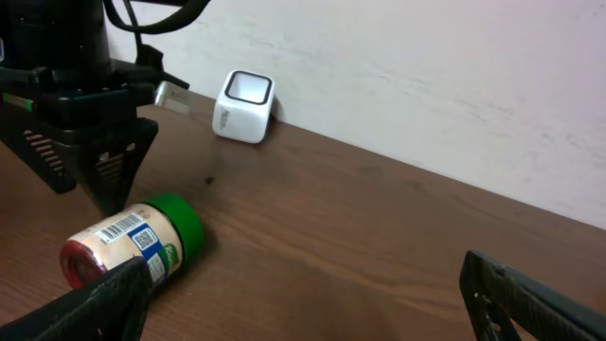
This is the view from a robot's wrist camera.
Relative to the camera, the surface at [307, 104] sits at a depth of 597 millimetres.
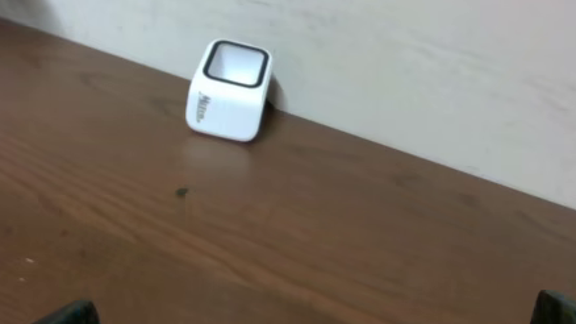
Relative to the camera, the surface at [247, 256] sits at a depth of 353 millimetres.
